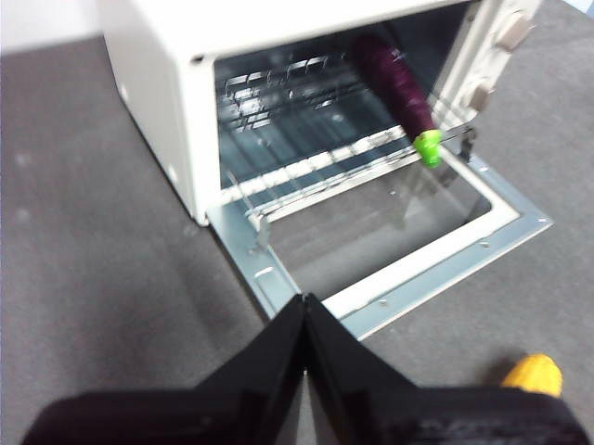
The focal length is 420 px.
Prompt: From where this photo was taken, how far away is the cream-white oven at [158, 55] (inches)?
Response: 10.6 in

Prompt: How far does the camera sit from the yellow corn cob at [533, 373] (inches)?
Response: 12.9 in

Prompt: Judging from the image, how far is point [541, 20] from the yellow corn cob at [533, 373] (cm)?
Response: 70.2 cm

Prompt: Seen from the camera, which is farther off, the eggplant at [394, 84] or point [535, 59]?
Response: point [535, 59]

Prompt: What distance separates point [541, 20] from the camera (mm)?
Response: 767 mm

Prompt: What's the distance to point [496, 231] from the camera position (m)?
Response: 0.394 m

